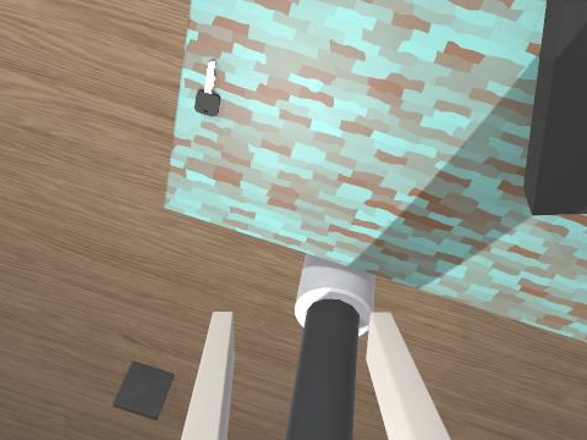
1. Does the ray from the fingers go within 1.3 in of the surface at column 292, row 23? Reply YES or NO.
NO
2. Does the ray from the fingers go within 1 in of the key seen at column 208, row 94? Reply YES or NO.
NO
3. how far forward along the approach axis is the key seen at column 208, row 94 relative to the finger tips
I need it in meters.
0.330 m
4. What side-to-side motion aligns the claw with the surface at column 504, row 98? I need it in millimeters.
Right 179 mm
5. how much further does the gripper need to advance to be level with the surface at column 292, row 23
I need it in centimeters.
30.1 cm
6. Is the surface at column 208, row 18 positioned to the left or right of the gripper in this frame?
Left
